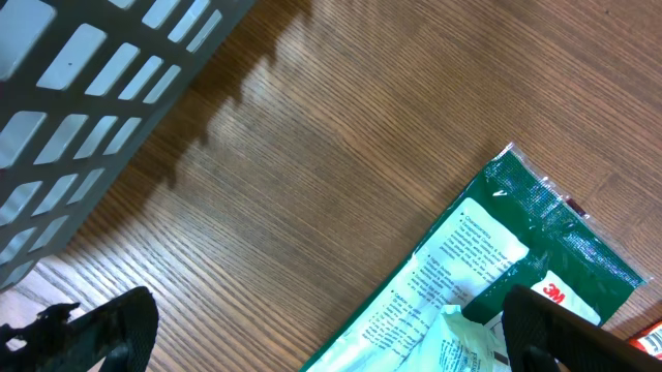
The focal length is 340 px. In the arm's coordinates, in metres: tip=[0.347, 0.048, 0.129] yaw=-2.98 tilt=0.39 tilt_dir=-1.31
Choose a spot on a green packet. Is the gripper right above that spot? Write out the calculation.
Green packet: at (509, 238)
Going straight down, the gripper lands at: (339, 221)
Error right in the picture: about 0.113 m
Error up in the picture: about -0.008 m
Picture right, in the arm's axes = (cos(yaw), sin(yaw)) = (cos(-2.98), sin(-2.98)) = (-0.987, -0.161)
Picture up, in the arm's axes = (-sin(yaw), cos(yaw)) = (0.161, -0.987)
Move = error right * picture right + error up * picture up = 0.113 * (-0.987, -0.161) + (-0.008) * (0.161, -0.987) = (-0.113, -0.010) m
New position = tip + move = (0.347, 0.048) + (-0.113, -0.010) = (0.234, 0.038) m
Length of the move = sqrt((-0.113)^2 + (-0.010)^2) = 0.113 m
Lined up (within 0.02 m)? 0.113 >= 0.02, so no
